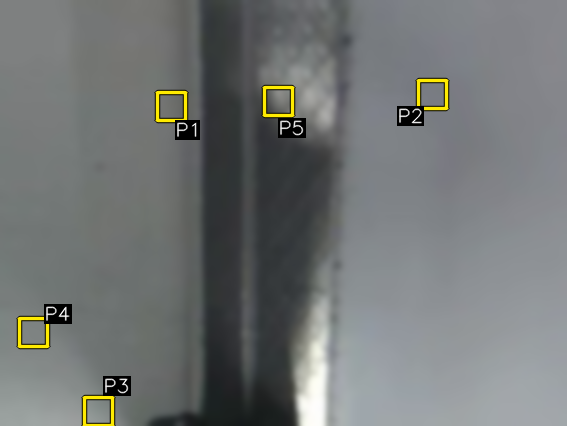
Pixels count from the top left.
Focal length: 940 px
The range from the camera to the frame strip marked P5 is 0.098 m.
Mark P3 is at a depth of 0.113 m.
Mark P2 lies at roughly 0.100 m from the camera.
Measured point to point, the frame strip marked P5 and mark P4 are 0.040 m apart.
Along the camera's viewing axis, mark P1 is 0.096 m out.
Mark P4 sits 0.109 m from the camera.
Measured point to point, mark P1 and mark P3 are 0.041 m apart.
